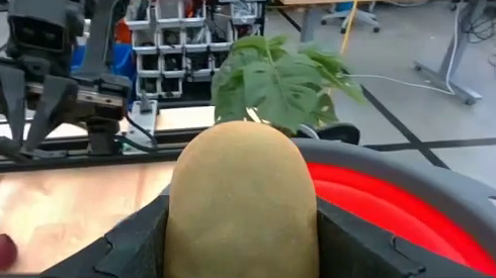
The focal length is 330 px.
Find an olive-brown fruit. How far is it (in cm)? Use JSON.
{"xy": [240, 271], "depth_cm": 8.3}
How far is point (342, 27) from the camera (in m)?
3.62
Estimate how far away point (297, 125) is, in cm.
34.7
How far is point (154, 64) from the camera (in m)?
2.17
